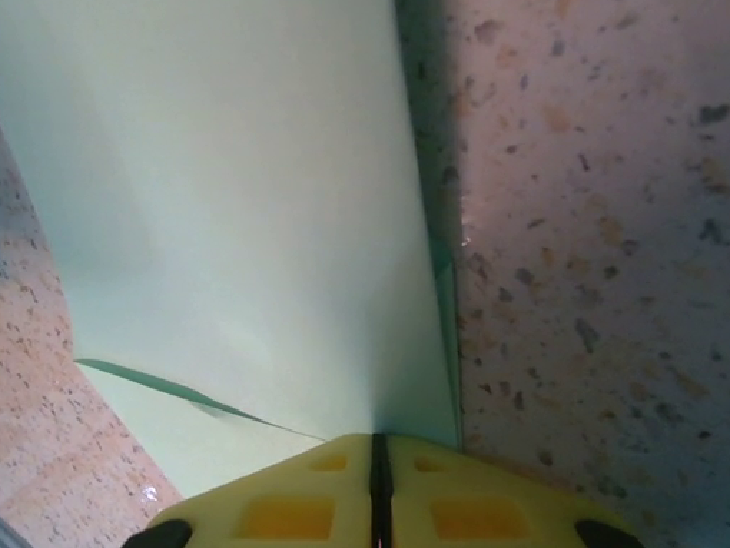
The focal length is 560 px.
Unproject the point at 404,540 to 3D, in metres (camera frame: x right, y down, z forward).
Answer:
(0.004, 0.028, 0.059)

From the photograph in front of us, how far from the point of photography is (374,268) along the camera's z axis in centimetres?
7.9

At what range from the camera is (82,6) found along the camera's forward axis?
0.090 metres

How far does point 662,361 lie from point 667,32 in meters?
0.035

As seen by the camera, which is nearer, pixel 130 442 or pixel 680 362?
pixel 680 362

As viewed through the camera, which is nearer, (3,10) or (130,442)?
(3,10)

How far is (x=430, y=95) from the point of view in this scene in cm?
6.5

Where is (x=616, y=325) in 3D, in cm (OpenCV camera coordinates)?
(2.9, 0.6, 6.4)

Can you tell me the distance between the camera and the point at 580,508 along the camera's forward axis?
2.55 inches

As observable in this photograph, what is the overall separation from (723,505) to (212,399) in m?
0.091

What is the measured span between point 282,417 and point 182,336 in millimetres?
27

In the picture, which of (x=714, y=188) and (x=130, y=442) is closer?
(x=714, y=188)

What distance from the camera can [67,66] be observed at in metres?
0.099

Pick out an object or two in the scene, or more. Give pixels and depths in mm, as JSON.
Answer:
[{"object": "paper", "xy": [199, 162], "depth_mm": 90}]

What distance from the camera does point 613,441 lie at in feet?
0.232

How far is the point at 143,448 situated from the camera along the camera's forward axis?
14.6cm

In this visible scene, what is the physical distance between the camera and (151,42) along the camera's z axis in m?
0.085

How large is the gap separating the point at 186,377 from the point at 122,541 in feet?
0.320
